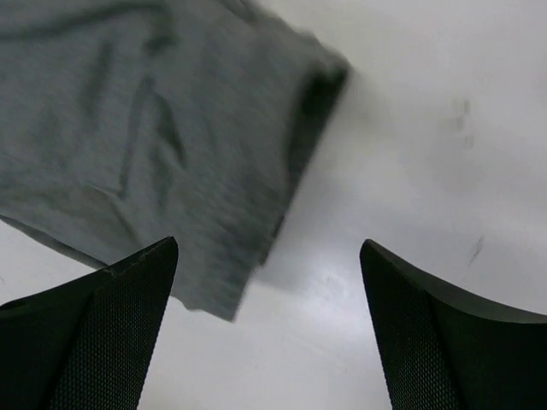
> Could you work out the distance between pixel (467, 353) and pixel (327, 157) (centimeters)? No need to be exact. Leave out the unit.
17
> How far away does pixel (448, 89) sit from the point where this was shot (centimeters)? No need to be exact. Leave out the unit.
20
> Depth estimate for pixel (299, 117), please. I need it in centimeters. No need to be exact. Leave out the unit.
22
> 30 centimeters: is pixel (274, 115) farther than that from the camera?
No.
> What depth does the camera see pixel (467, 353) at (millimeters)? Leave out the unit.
64
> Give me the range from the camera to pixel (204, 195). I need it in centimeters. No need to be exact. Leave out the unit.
22
